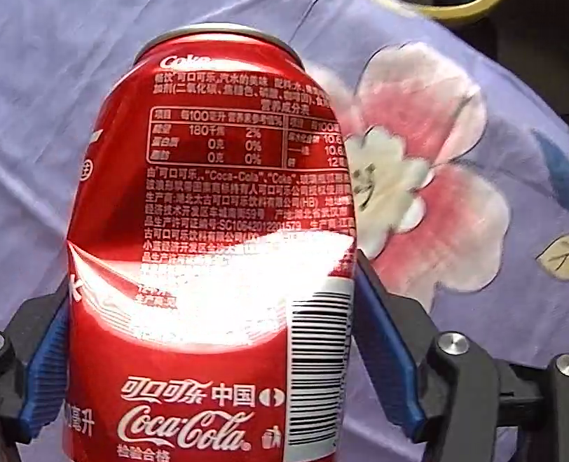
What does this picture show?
A red Coca-Cola can with Chinese text sits between the black and blue jaws of a gripper, over a purple cloth with a pink and white flower pattern.
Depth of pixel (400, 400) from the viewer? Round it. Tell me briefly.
The depth at pixel (400, 400) is 3 inches.
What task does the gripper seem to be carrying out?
Grasping a drink can
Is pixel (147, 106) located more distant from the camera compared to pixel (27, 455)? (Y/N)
N
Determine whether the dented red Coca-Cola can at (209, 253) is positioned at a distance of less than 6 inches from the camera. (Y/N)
Y
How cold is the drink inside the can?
Can't tell from the photo
